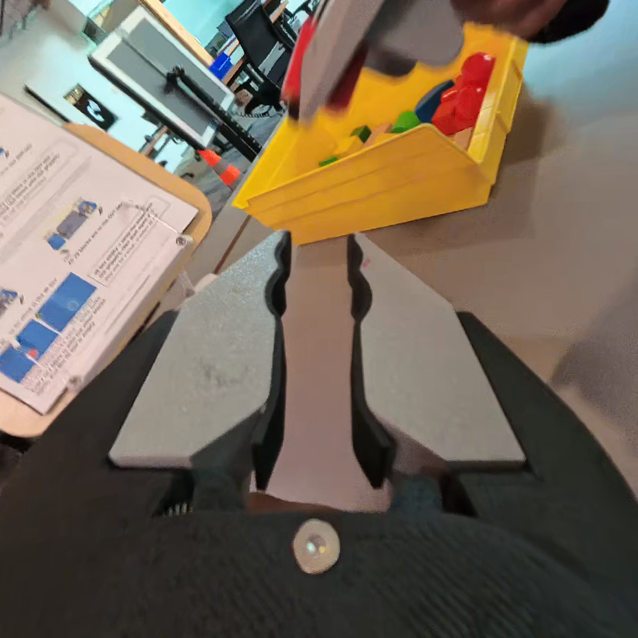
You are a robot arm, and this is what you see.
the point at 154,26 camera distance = 920 mm.
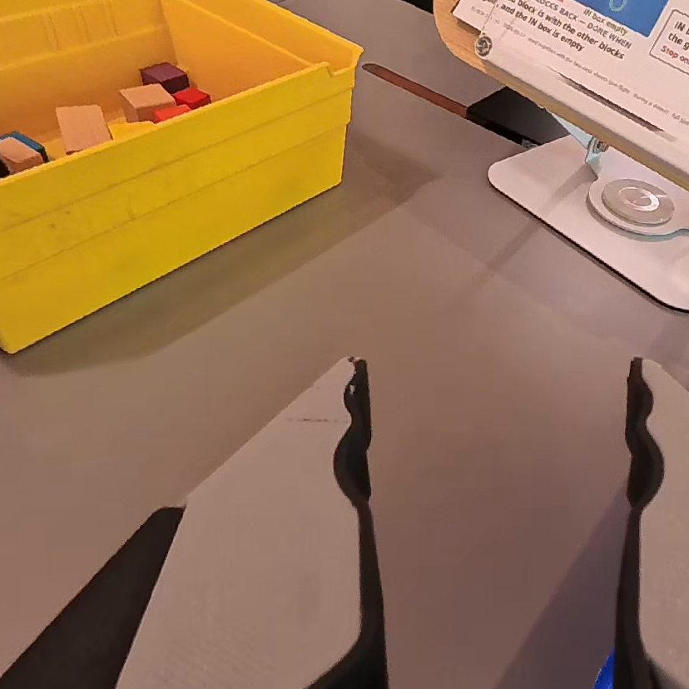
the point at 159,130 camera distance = 408 mm.
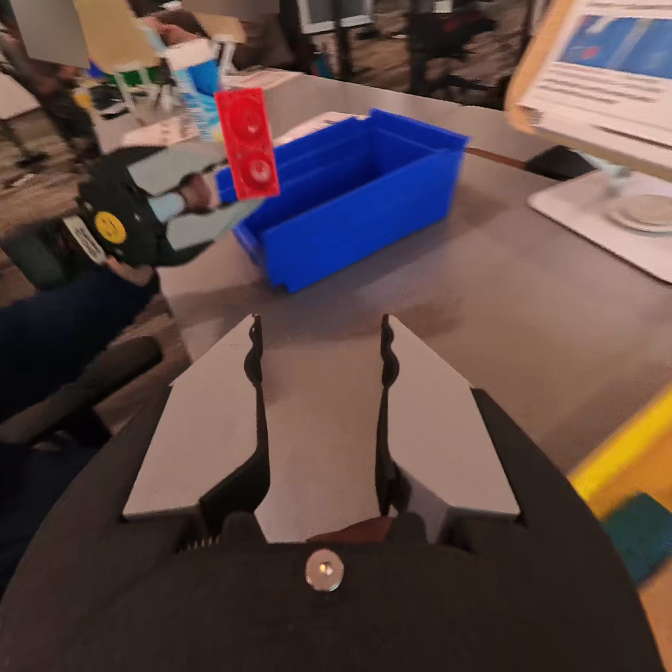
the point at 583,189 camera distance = 474 mm.
